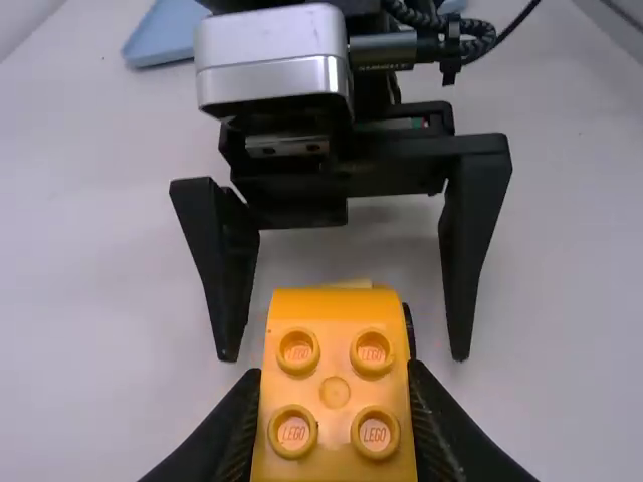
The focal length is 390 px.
The orange block at x=334, y=446 — depth?
(A) 38 millimeters
(B) 159 millimeters
(C) 77 millimeters
(D) 18 millimeters
C
Pixel x=200, y=418 — depth?
(A) 180 millimeters
(B) 109 millimeters
A
Distance from the orange block at x=334, y=446 to pixel x=200, y=418?
(A) 126 millimeters
(B) 60 millimeters
A
Where along the depth axis is pixel x=266, y=52, counting from the camera?
(A) 591 millimeters
(B) 324 millimeters
(C) 177 millimeters
(D) 97 millimeters
D
